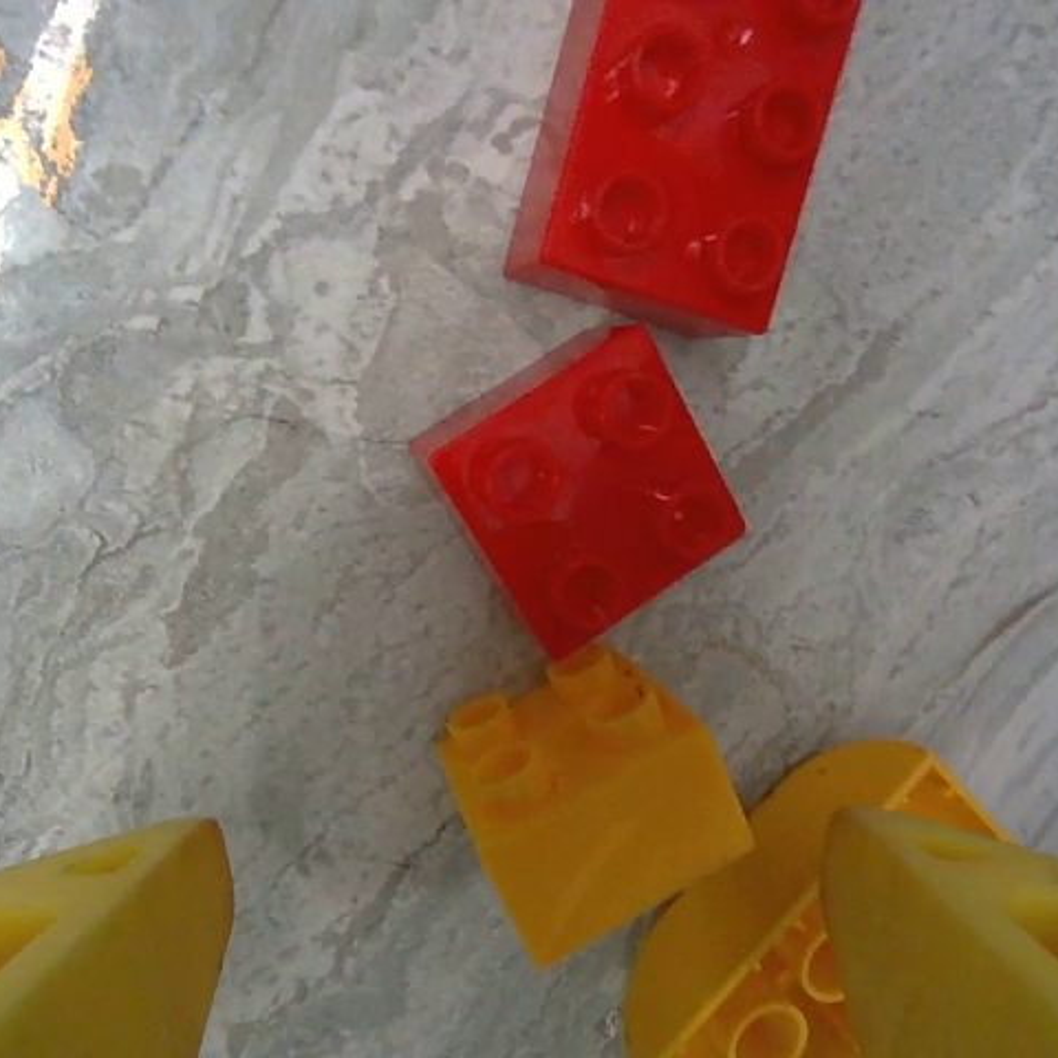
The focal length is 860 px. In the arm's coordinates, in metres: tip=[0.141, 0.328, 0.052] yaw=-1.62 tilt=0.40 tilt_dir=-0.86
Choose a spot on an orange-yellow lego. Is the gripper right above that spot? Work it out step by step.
Orange-yellow lego: pixel (596, 799)
Spot straight below the gripper: (489, 789)
Offset right in the picture ≈ 0.012 m
Offset up in the picture ≈ 0.001 m
Picture right, in the arm's axes = (cos(yaw), sin(yaw)) = (cos(-1.62), sin(-1.62)) = (-0.049, -0.999)
Picture up, in the arm's axes = (-sin(yaw), cos(yaw)) = (0.999, -0.049)
Move = offset right * picture right + offset up * picture up = 0.012 * (-0.049, -0.999) + 0.001 * (0.999, -0.049) = (0.000, -0.012) m
Target = tip + move = (0.141, 0.328) + (0.000, -0.012) = (0.141, 0.316) m
Distance to move = sqrt(0.000^2 + (-0.012)^2) = 0.012 m
Lined up (within 0.02 m)? 0.012 < 0.02, so yes
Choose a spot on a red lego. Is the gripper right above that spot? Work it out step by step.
Red lego: pixel (688, 104)
Spot straight below the gripper: (489, 789)
Offset right in the picture ≈ 0.025 m
Offset up in the picture ≈ 0.082 m
Picture right, in the arm's axes = (cos(yaw), sin(yaw)) = (cos(-1.62), sin(-1.62)) = (-0.049, -0.999)
Picture up, in the arm's axes = (-sin(yaw), cos(yaw)) = (0.999, -0.049)
Move = offset right * picture right + offset up * picture up = 0.025 * (-0.049, -0.999) + 0.082 * (0.999, -0.049) = (0.081, -0.029) m
Target = tip + move = (0.141, 0.328) + (0.081, -0.029) = (0.222, 0.299) m
Distance to move = sqrt(0.081^2 + (-0.029)^2) = 0.086 m
Lined up (within 0.02 m)? 0.086 >= 0.02, so no
